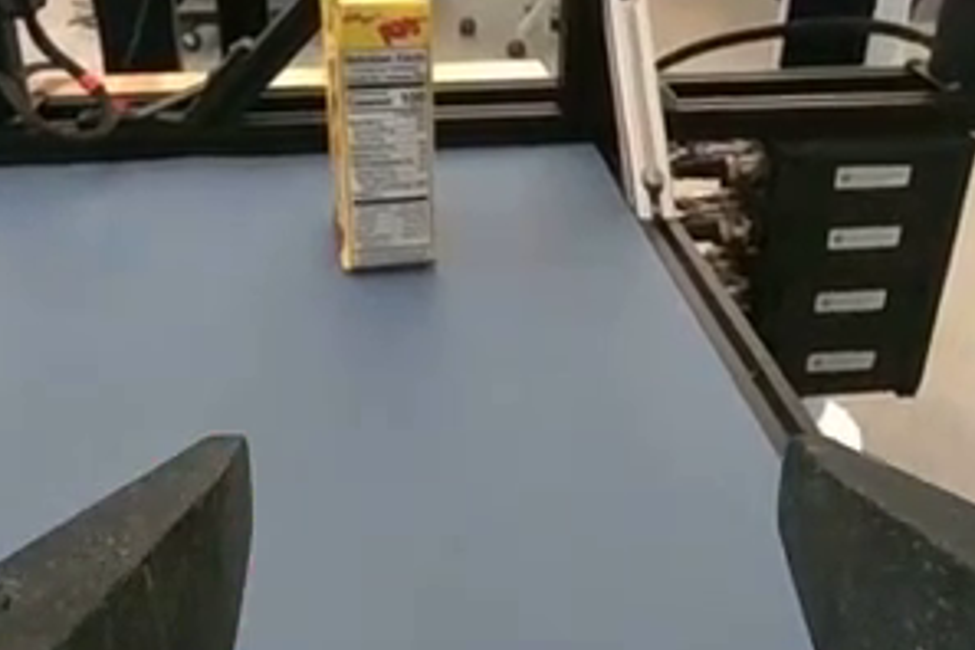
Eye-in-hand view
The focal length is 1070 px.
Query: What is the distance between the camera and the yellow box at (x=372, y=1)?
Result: Roughly 42cm.
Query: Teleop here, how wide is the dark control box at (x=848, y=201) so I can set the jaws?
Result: Roughly 12cm.
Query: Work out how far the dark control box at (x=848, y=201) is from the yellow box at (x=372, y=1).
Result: Roughly 35cm.
